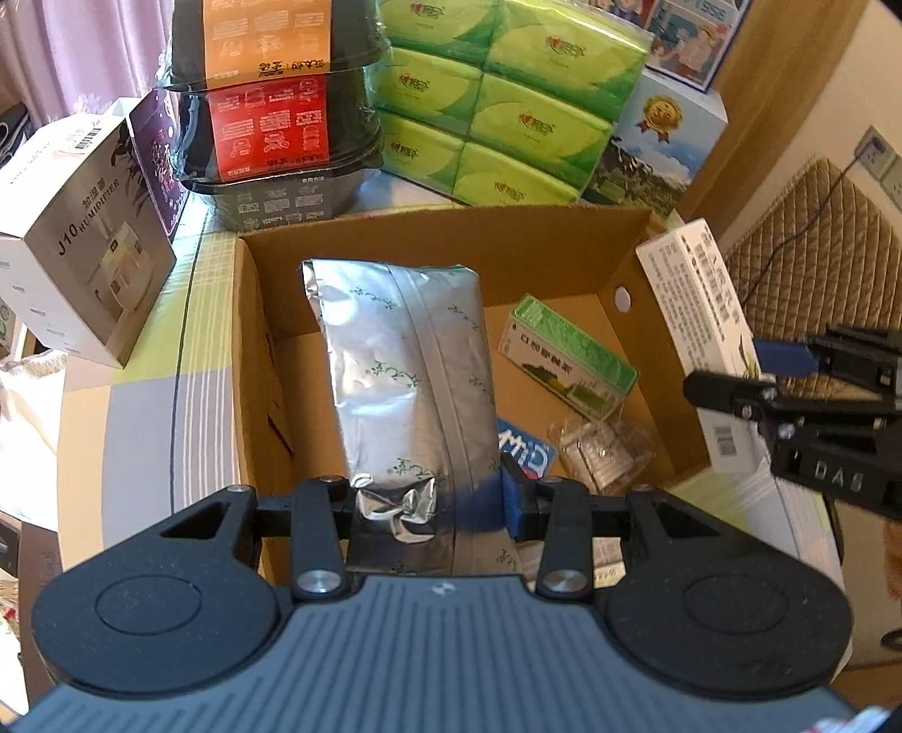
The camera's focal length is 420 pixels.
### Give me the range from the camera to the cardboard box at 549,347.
Roughly 12.9 inches from the viewpoint.

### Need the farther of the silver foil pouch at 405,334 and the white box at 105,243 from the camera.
The white box is the farther one.

